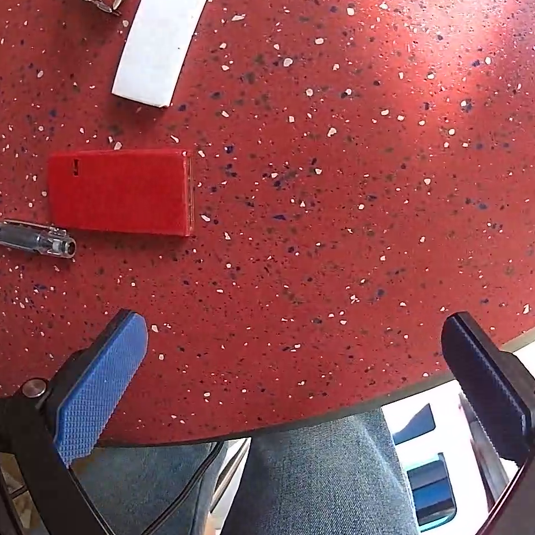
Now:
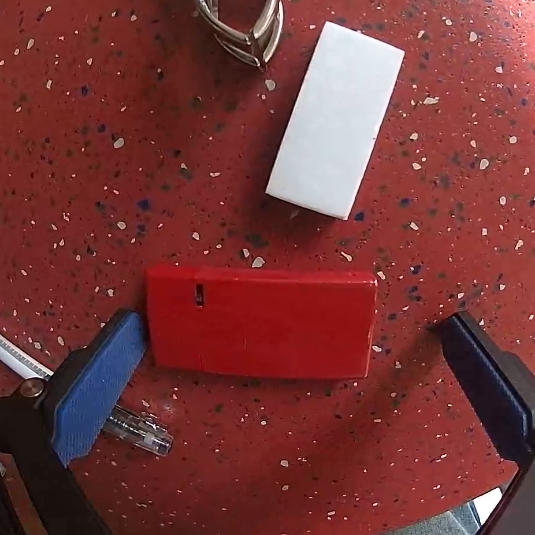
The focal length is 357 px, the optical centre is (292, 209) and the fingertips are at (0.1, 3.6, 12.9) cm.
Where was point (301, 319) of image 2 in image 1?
[134, 183]
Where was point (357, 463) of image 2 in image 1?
[213, 337]
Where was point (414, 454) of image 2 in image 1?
[264, 336]
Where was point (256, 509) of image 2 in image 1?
[145, 383]
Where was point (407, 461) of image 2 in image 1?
[260, 344]
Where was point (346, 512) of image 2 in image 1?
[219, 396]
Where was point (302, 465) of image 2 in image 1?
[168, 332]
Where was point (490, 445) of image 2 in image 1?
[349, 346]
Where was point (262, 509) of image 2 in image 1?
[148, 382]
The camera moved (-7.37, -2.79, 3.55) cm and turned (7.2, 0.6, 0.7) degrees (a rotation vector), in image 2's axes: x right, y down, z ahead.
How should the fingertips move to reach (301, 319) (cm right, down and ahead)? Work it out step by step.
Same point in image 1: (134, 183)
Lens distortion: too large to triangulate
Depth by eye: about 11.2 cm
Right of the camera: about 0.3 cm
Down from the camera: about 3.6 cm
Offset = (right, down, depth) - fingertips = (0.3, 3.6, 11.2) - (0.1, 3.6, 12.9) = (0.2, 0.0, -1.7) cm
Between the fingers? yes
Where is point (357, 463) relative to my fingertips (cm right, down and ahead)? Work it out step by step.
Same point in image 1: (213, 337)
Lens distortion: too large to triangulate
Depth by eye: about 13.5 cm
Right of the camera: about 3.1 cm
Down from the camera: about 12.0 cm
Offset = (right, down, depth) - fingertips = (3.1, 12.0, 13.5) - (0.1, 3.6, 12.9) = (3.0, 8.4, 0.6) cm
Between the fingers? no
